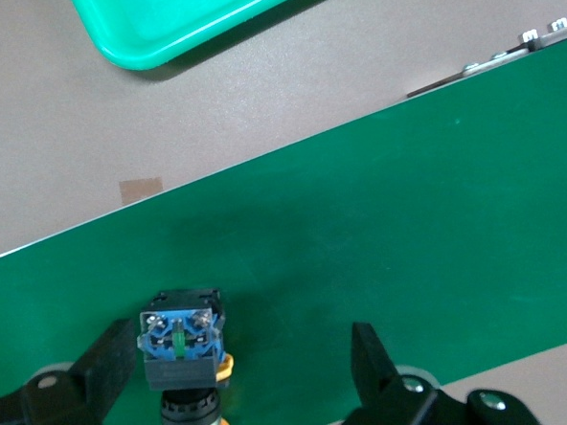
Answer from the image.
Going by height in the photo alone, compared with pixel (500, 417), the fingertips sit higher.
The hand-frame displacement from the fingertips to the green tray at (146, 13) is 0.068 m left, 0.168 m up and 0.093 m forward.
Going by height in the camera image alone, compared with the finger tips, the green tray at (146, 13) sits higher.
